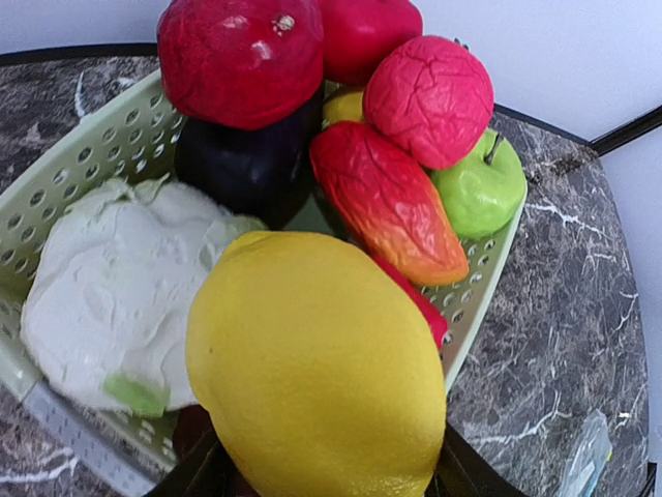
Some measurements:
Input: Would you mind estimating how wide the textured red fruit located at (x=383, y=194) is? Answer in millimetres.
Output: 48 millimetres or so.
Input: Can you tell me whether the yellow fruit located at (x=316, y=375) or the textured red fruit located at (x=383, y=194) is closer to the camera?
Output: the yellow fruit
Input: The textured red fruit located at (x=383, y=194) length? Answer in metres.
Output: I'd put the textured red fruit located at (x=383, y=194) at 0.107 metres.
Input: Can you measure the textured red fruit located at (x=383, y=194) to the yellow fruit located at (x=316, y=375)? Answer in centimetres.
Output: Straight line: 12.1 centimetres.
